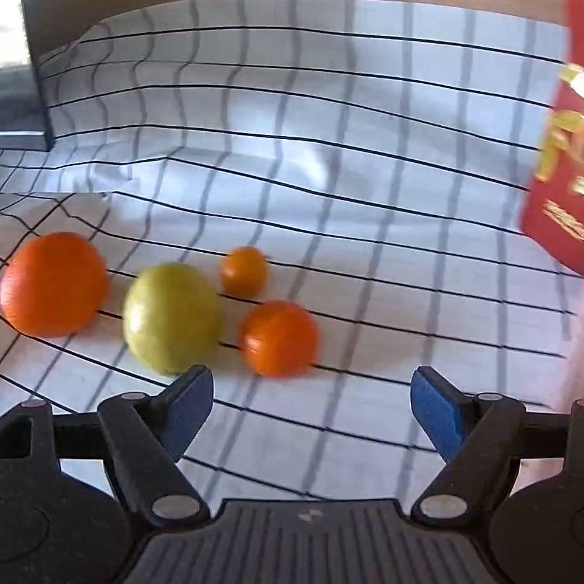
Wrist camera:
Which vertical direction in the frame gets the white checked cloth at x=364, y=141 over to the green fruit at x=171, y=308?
down

Across the image, toward the green fruit at x=171, y=308, which way does the small orange at x=279, y=333 need to go? Left or right?
left

Looking at the gripper camera image, is the small orange at x=279, y=333 wider than 20 millimeters?
yes

For the white checked cloth at x=364, y=141 to reach the location of the small orange at x=279, y=333, what distances along the camera's left/right, up/down and forward/back are needed? I need it in mm. A rough figure will do.
left: 57; down: 130; back: 87

